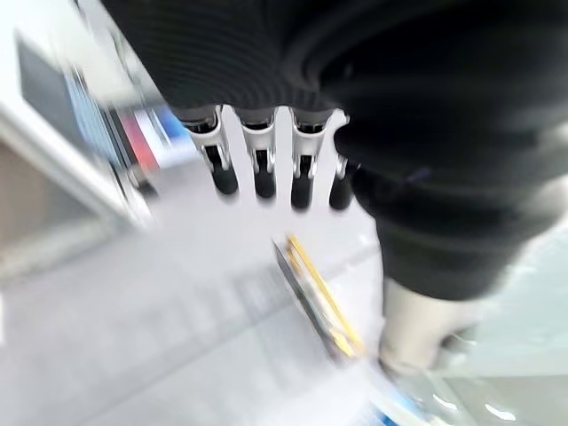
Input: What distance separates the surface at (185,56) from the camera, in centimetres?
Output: 6.3 cm
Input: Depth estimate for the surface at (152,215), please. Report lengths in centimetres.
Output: 75.1 cm
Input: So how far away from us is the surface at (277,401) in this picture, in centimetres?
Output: 57.8 cm
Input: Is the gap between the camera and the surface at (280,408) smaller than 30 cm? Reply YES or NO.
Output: NO
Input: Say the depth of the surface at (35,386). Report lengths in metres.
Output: 0.573 m
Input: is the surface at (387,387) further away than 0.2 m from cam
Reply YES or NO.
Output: YES
